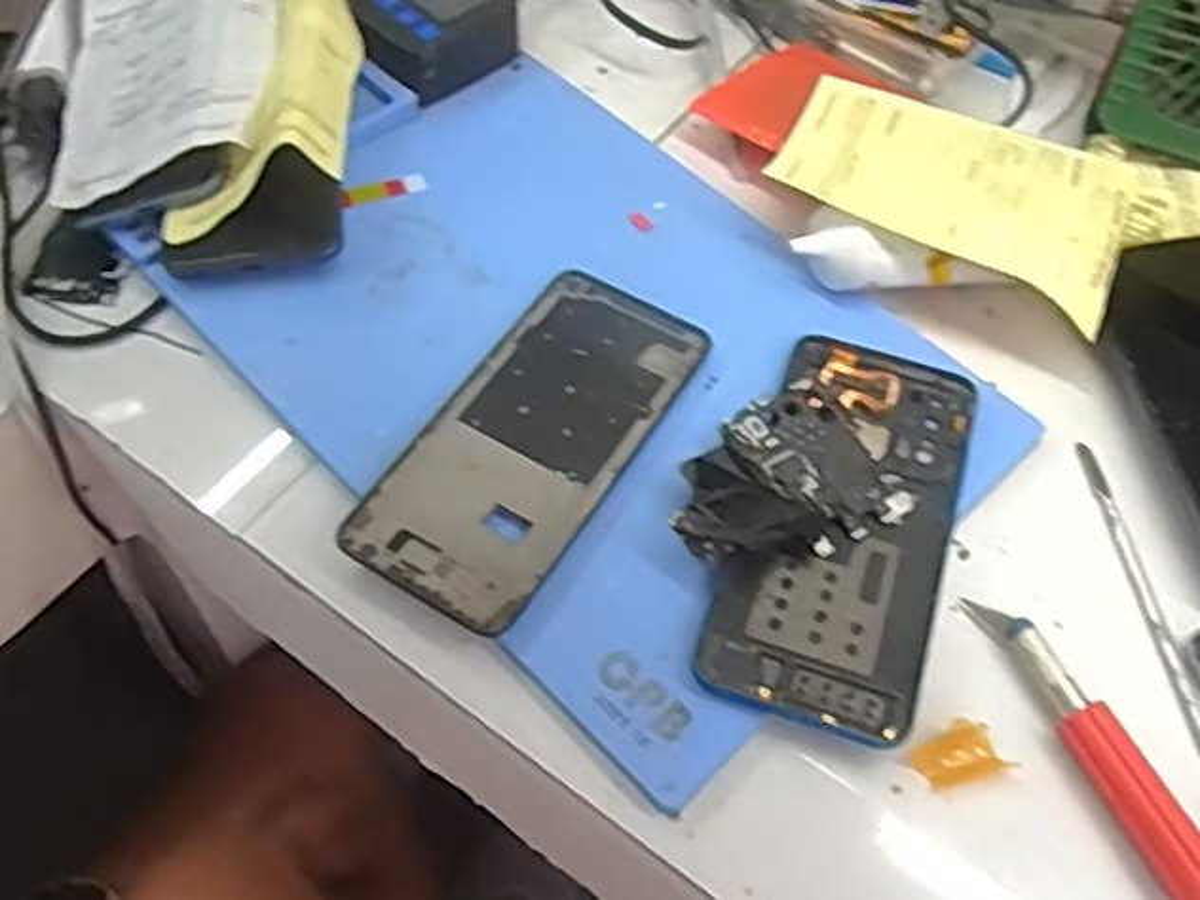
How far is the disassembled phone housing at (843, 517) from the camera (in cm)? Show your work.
Opposite edges: (846, 342), (773, 711)
True span: about 14.0 cm
Span in the image = sqrt((846 - 773)^2 + (711 - 342)^2) = 376 px
Focal length: about 1070 px
Distance = focal length * true span / span in the image = 1070 * 14.0 / 376 = 39.8 cm
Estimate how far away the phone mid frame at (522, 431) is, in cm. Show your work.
Opposite edges: (628, 294), (409, 593)
True span: about 14.2 cm
Span in the image = sqrt((628 - 409)^2 + (593 - 294)^2) = 371 px
Distance = focal length * true span / span in the image = 1070 * 14.2 / 371 = 41.0 cm
